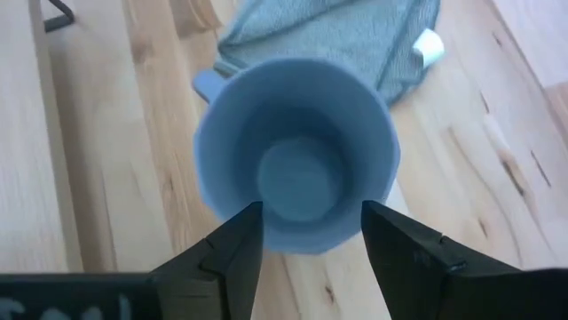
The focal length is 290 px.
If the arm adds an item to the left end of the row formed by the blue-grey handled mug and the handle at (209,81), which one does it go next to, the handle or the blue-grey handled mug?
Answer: the handle
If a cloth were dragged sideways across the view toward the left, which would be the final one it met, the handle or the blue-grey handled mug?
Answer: the handle
